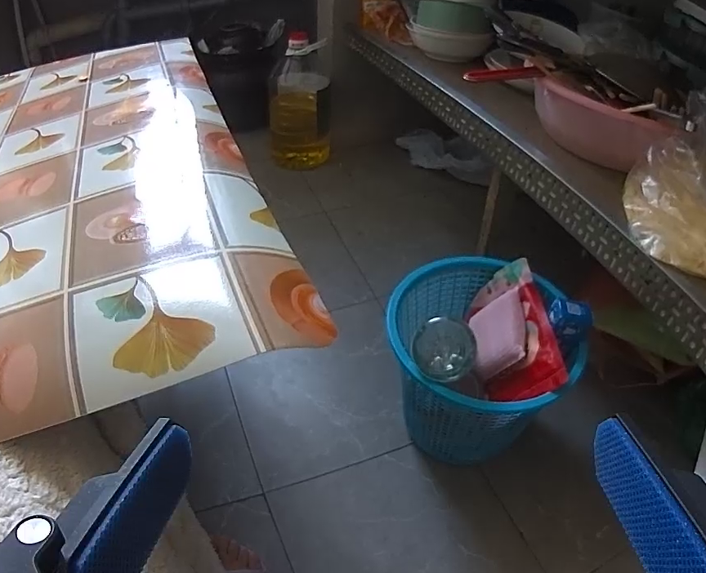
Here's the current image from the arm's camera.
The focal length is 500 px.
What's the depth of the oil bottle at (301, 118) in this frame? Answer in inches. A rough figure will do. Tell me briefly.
The oil bottle at (301, 118) sits 46 inches from the camera.
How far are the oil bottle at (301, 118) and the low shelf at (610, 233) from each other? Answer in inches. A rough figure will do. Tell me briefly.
Between the oil bottle at (301, 118) and the low shelf at (610, 233), the distance is 34 inches.
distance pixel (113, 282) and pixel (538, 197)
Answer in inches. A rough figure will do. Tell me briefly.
Measured point to point, pixel (113, 282) and pixel (538, 197) are 21 inches apart.
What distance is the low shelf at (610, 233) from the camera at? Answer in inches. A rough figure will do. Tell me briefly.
Measured from the camera, the low shelf at (610, 233) is 20 inches away.
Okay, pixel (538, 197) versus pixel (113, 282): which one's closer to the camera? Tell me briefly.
Of the two, pixel (538, 197) and pixel (113, 282), the one nearest the camera is pixel (113, 282).
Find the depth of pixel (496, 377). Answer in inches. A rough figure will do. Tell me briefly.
The range from the camera to pixel (496, 377) is 23 inches.
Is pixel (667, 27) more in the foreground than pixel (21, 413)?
No.
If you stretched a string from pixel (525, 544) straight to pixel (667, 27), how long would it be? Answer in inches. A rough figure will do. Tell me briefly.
From pixel (525, 544) to pixel (667, 27) it is 32 inches.
